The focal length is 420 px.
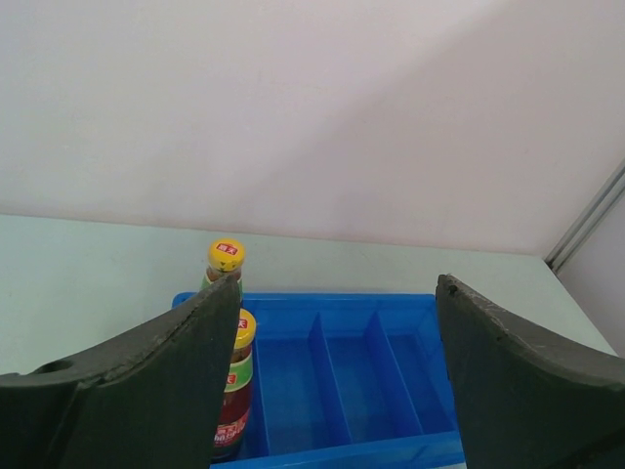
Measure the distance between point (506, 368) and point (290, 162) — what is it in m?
0.586

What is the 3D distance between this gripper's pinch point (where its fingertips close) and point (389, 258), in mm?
621

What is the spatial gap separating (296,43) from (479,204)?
17.64 inches

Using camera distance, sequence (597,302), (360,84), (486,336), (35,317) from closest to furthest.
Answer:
(486,336), (35,317), (360,84), (597,302)

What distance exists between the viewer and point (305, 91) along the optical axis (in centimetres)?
57.9

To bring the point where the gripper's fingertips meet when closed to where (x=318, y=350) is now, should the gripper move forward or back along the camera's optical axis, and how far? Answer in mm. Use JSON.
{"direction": "forward", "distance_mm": 373}

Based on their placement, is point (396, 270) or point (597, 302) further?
point (597, 302)

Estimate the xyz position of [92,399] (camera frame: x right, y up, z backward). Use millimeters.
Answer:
(-32, -24, -63)

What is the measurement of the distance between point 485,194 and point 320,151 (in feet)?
1.082

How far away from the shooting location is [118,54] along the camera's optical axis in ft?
1.696

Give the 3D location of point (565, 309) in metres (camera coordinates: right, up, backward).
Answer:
(0.483, -0.142, -0.762)

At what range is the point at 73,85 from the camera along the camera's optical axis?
0.533 metres

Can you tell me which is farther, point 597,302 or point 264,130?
point 597,302

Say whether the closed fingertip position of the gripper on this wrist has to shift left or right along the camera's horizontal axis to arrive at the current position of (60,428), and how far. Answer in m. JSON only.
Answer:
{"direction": "left", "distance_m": 0.042}

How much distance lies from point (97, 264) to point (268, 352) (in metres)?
0.265

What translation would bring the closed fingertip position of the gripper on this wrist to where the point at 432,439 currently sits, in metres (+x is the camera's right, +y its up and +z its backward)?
(0.111, -0.186, -0.260)

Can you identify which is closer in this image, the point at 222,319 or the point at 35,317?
the point at 222,319

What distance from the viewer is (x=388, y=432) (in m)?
0.492

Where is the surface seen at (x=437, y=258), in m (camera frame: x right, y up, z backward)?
(0.242, -0.046, -0.791)

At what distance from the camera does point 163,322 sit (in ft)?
0.333

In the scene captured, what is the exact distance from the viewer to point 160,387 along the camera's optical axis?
0.086m

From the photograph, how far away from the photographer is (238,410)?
1.227ft

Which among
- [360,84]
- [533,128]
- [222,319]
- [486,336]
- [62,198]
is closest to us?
[486,336]

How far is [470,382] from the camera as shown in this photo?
108 mm

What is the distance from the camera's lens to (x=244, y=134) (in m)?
0.607

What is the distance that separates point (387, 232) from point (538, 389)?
0.712 metres

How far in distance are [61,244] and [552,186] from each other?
826 millimetres
